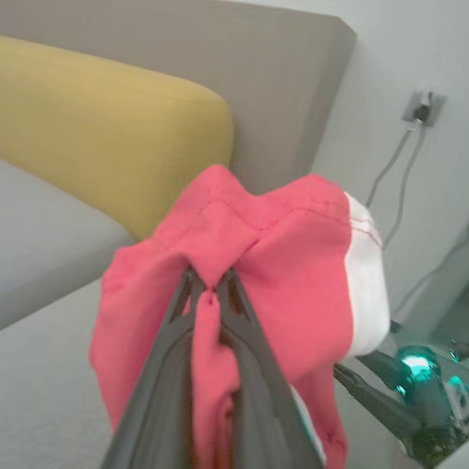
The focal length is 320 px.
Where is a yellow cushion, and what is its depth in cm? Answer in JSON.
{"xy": [111, 127], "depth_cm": 75.6}
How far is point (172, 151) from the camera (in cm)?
75.2
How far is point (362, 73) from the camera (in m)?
0.882
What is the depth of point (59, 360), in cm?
41.1
